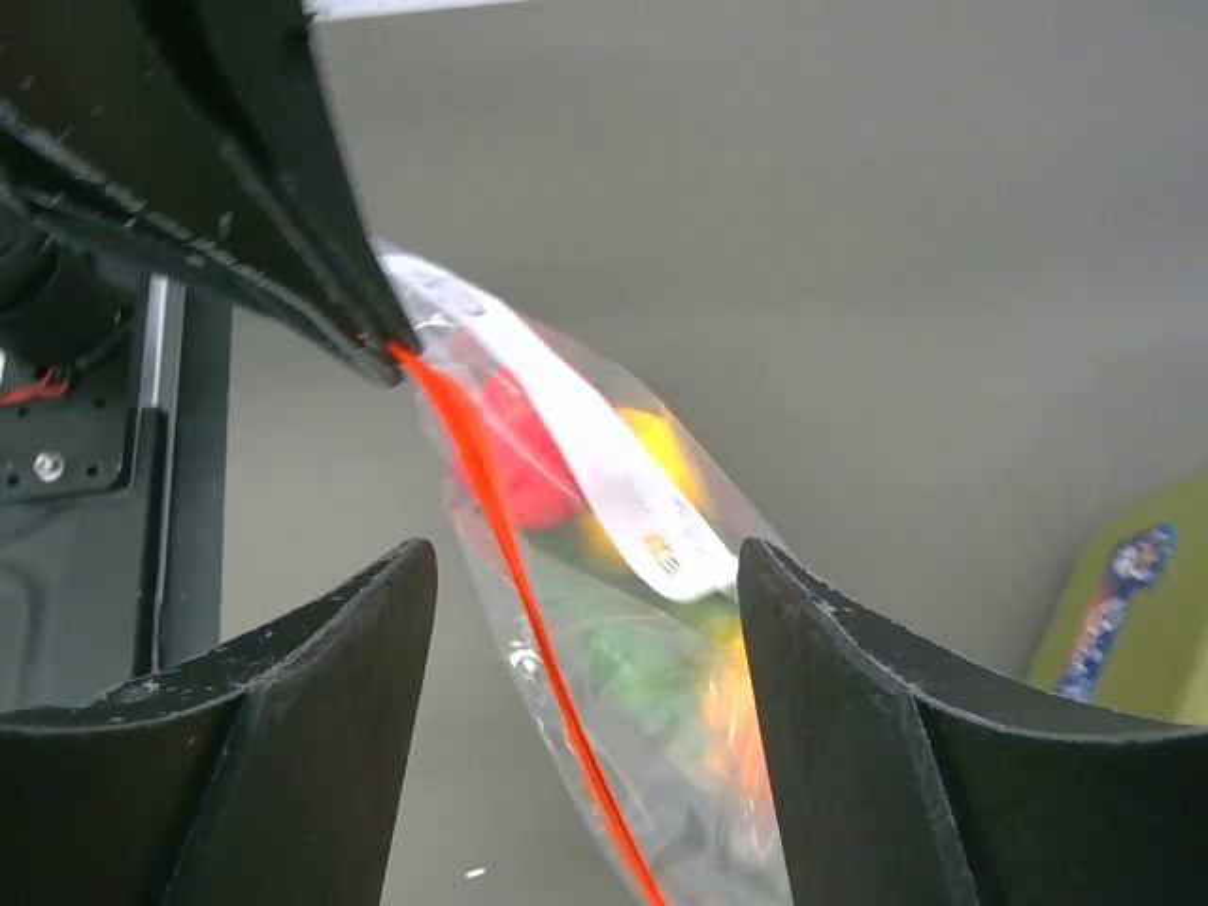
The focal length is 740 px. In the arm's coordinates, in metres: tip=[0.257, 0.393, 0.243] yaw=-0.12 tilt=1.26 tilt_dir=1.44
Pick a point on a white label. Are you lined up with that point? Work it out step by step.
White label: pixel (661, 533)
Going straight down, the gripper lands at: (573, 676)
Gap right in the picture ≈ 0.020 m
Gap up in the picture ≈ 0.017 m
Picture right, in the arm's axes = (cos(yaw), sin(yaw)) = (cos(-0.12), sin(-0.12)) = (0.993, -0.120)
Picture up, in the arm's axes = (-sin(yaw), cos(yaw)) = (0.120, 0.993)
Move = gap right · picture right + gap up · picture up = 0.020 · (0.993, -0.120) + 0.017 · (0.120, 0.993) = (0.022, 0.014) m
New position = tip + move = (0.257, 0.393) + (0.022, 0.014) = (0.279, 0.407) m
Length of the move = √(0.022² + 0.014²) = 0.026 m
Lined up (within 0.02 m)? 0.026 ≥ 0.02, so no
